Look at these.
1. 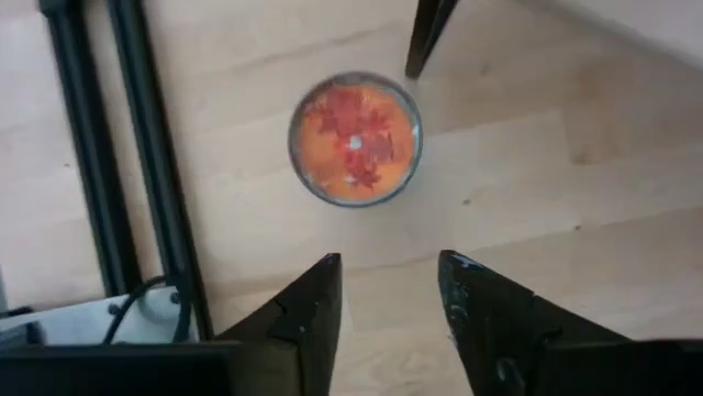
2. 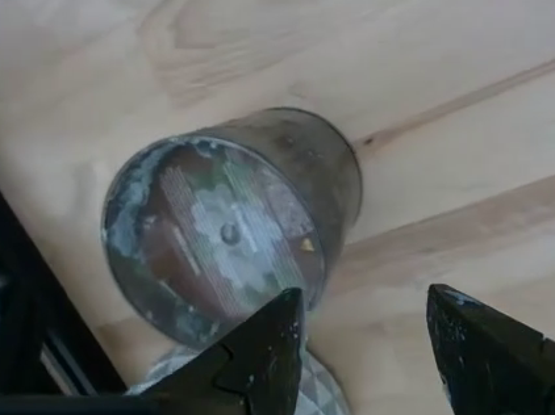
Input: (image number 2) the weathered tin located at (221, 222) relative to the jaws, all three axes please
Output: You'd move 4.3 cm to the left, 0.9 cm up and 3.4 cm forward.
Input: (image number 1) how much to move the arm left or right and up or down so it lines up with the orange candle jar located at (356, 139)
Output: Jog 0.9 cm to the left and 1.6 cm up.
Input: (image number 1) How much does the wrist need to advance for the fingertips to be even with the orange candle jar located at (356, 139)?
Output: 12.7 cm.
